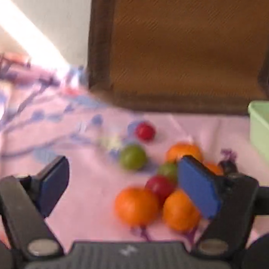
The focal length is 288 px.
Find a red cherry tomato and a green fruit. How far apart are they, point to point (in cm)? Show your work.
Red cherry tomato: pixel (160, 185), depth ≈ 25.9 cm
Green fruit: pixel (132, 157), depth ≈ 29.7 cm
Gap across the image ≈ 3.2 cm
Depth gap = 29.7 - 25.9 = 3.8 cm
Straight-line distance = sqrt(gap across the image^2 + depth gap^2) = sqrt(3.2^2 + 3.8^2) = 5.0 cm
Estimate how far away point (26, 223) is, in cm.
6.9
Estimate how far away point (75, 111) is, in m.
0.40
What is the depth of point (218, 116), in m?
0.47
